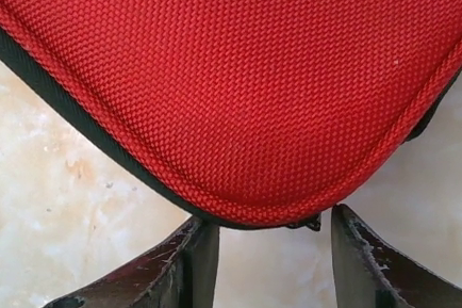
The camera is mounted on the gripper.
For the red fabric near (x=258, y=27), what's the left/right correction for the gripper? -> left by 0.004 m
